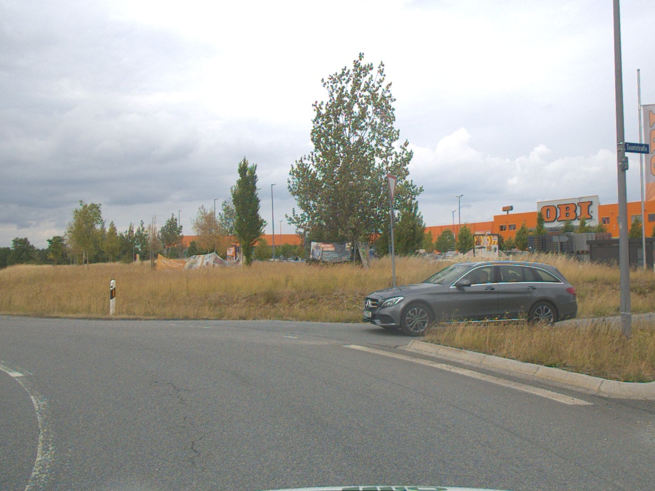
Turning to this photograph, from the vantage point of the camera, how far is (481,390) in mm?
7417

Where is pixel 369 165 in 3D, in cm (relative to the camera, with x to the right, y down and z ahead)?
(228, -417, 3610)

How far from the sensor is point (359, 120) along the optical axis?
32664 millimetres

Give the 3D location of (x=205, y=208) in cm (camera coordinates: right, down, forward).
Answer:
(-1243, -362, 6805)

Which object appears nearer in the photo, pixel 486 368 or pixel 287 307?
pixel 486 368

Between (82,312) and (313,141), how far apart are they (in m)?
17.5

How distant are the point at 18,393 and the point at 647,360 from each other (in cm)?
760

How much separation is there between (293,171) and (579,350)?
90.5 ft

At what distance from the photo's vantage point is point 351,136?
110 ft

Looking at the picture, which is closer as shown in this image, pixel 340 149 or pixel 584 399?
pixel 584 399

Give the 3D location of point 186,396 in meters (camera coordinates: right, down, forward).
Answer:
(-1.55, 1.58, 7.38)

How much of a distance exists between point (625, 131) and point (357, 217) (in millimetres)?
22909

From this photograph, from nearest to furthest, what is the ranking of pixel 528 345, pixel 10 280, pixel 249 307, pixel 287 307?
pixel 528 345 < pixel 249 307 < pixel 287 307 < pixel 10 280

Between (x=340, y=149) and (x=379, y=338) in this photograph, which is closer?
(x=379, y=338)

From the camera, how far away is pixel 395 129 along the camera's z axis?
3356 centimetres

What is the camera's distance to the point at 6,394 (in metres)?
7.63

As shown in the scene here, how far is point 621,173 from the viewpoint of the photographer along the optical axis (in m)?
10.3

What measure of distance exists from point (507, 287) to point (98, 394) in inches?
340

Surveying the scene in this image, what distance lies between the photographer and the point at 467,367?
351 inches

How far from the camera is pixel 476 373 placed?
332 inches

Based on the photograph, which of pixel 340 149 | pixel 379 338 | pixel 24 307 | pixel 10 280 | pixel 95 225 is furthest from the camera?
pixel 95 225

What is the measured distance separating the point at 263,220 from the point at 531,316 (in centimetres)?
3028

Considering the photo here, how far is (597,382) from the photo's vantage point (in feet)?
24.2
